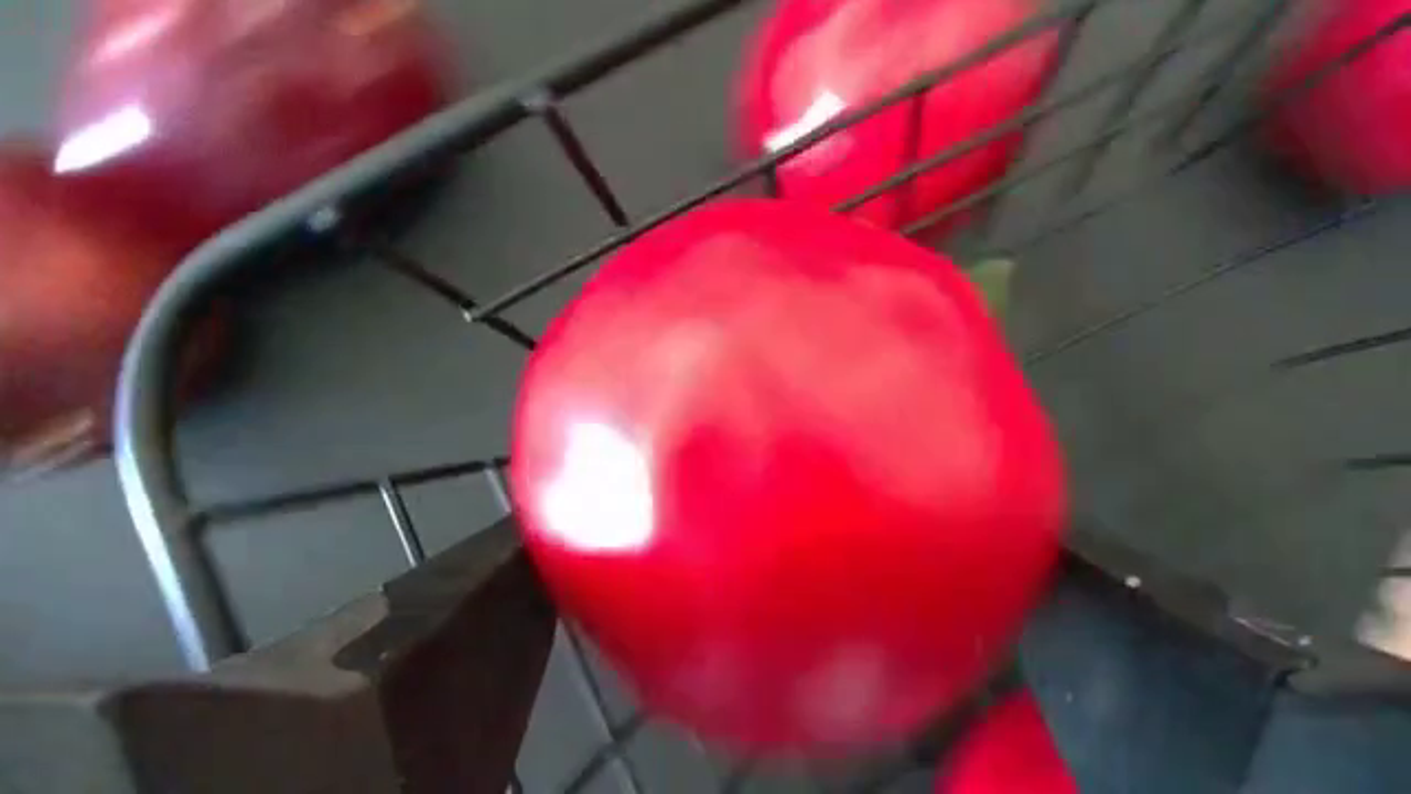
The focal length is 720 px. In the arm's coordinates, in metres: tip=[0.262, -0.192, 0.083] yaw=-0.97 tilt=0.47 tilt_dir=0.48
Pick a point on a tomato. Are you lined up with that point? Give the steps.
Tomato: at (785, 462)
Spot straight below the gripper: (777, 528)
Gap right in the picture ≈ -0.005 m
Gap up in the picture ≈ 0.008 m
Picture right, in the arm's axes = (cos(yaw), sin(yaw)) = (cos(-0.97), sin(-0.97)) = (0.565, -0.825)
Picture up, in the arm's axes = (-sin(yaw), cos(yaw)) = (0.825, 0.565)
Move = gap right × picture right + gap up × picture up = -0.005 × (0.565, -0.825) + 0.008 × (0.825, 0.565) = (0.004, 0.009) m
New position = tip + move = (0.262, -0.192) + (0.004, 0.009) = (0.266, -0.183) m
Distance to move = √(0.004² + 0.009²) = 0.010 m
Lined up (within 0.02 m)? 0.010 < 0.02, so yes
